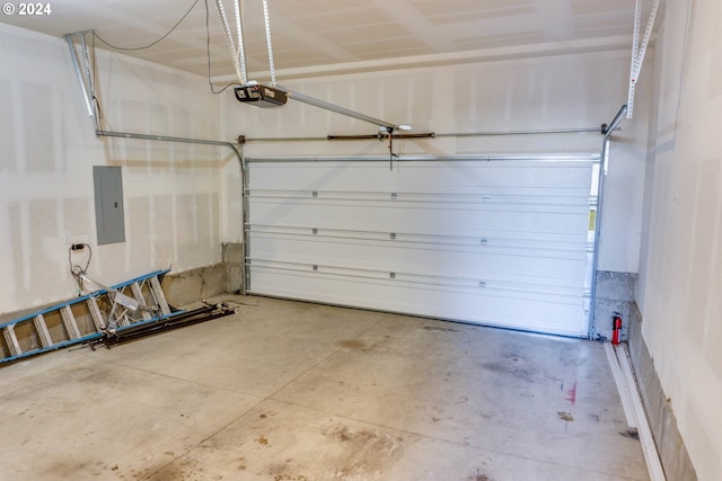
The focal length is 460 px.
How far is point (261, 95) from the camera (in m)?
2.795
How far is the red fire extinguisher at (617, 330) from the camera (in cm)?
456.2
